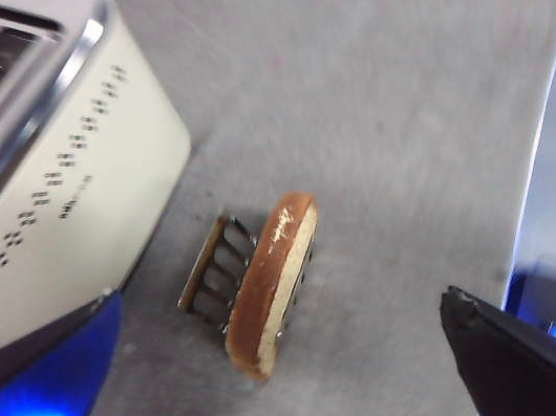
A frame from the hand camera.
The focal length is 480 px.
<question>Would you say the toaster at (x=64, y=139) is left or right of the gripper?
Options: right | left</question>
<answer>left</answer>
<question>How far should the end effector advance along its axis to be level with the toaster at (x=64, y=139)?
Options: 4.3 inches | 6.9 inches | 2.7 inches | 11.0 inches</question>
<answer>6.9 inches</answer>
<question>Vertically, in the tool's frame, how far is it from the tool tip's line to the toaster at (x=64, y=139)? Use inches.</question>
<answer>Up by 0.4 inches.</answer>
